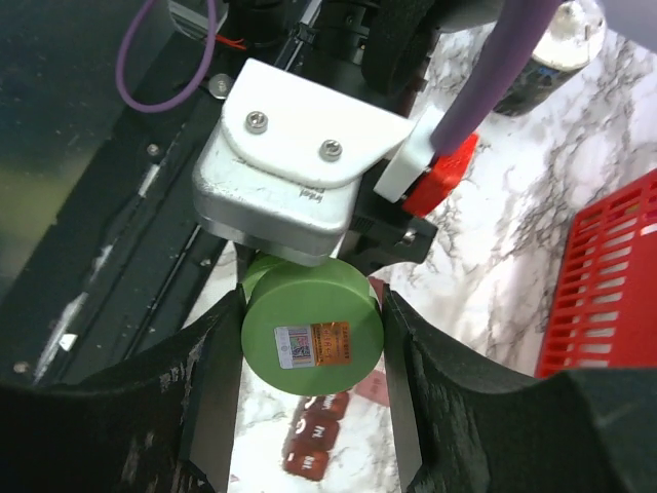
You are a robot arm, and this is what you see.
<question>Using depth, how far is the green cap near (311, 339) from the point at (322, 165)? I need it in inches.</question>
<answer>Roughly 2.6 inches.</answer>
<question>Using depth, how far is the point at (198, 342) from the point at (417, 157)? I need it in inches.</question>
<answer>Roughly 2.6 inches.</answer>
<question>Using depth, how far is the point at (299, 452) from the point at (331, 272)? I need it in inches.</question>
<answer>Roughly 11.6 inches.</answer>
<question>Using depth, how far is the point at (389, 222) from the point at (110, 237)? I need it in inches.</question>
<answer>Roughly 14.8 inches.</answer>
